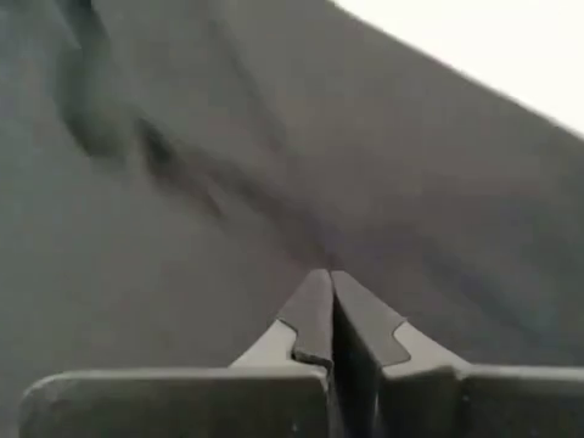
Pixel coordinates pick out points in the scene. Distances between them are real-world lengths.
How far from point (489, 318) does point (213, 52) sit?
0.602 feet

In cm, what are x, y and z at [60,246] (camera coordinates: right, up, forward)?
(-10.3, -1.2, 17.3)

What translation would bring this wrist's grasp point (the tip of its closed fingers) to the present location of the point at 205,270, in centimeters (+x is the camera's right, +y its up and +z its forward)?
(-4.4, -0.2, 5.1)

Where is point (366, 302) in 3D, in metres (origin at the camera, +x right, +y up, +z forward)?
(0.016, -0.018, 0.083)

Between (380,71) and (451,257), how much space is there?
9.9cm

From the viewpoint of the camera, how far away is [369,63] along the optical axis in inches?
7.78

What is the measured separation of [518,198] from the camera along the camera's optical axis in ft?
0.517

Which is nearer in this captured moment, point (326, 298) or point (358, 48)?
point (326, 298)

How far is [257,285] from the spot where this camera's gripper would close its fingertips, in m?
0.052

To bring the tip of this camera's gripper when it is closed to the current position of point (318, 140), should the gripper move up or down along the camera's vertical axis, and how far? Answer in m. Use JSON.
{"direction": "up", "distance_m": 0.055}

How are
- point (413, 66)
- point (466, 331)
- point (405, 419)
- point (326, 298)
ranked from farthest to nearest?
point (413, 66)
point (466, 331)
point (326, 298)
point (405, 419)

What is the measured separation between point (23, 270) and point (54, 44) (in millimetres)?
139

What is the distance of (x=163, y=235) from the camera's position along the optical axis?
0.555 ft

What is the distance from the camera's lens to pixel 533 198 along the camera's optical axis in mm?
157

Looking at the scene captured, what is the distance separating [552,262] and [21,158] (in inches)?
9.57

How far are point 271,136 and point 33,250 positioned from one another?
4.69 inches

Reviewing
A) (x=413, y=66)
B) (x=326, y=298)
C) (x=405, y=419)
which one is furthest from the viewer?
(x=413, y=66)

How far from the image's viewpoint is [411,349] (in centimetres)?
6.3

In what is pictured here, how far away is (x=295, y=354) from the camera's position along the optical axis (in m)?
0.062

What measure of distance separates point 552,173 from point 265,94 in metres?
0.132

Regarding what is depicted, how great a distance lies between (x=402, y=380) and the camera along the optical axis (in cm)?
5.4

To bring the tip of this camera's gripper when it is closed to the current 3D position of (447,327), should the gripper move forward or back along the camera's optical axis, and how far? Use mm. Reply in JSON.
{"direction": "forward", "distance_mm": 32}

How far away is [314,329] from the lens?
0.071 meters

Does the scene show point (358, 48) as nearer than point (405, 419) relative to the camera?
No

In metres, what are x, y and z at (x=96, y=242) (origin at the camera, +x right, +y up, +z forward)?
(-0.086, -0.010, 0.172)

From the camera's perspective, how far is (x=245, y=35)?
21.6cm
